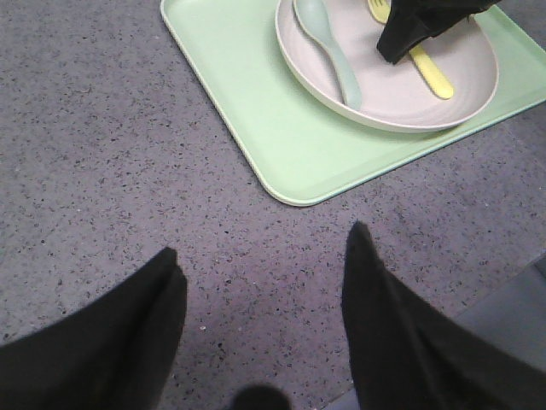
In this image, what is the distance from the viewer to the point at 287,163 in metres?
0.351

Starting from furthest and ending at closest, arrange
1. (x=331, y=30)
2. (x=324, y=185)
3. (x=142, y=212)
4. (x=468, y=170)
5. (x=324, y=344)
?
(x=331, y=30), (x=468, y=170), (x=324, y=185), (x=142, y=212), (x=324, y=344)

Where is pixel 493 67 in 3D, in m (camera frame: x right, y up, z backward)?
(0.218, 0.118, -0.418)

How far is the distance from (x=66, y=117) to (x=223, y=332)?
21.2cm

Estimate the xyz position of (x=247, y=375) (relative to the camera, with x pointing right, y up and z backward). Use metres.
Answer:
(-0.016, -0.119, -0.266)

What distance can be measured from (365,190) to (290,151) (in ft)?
0.234

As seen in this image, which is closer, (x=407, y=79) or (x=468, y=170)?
(x=468, y=170)

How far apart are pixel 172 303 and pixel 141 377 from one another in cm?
2.0

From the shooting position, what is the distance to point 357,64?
1.389 feet

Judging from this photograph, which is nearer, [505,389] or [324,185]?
[505,389]

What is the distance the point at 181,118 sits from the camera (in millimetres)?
359

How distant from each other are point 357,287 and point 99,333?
65 millimetres

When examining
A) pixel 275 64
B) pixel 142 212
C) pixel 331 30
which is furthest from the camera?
pixel 331 30

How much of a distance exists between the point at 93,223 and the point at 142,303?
23.5 centimetres

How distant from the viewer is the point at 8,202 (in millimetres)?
297

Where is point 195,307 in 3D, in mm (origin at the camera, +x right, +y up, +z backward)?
(-52, -81, -282)

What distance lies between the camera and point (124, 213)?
30.7 cm

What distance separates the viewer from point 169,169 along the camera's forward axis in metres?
0.332

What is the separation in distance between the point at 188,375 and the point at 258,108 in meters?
0.224

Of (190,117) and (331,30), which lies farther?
(331,30)

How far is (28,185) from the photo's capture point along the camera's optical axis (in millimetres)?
306

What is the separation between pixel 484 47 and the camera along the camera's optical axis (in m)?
0.435

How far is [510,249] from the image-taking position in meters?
0.346
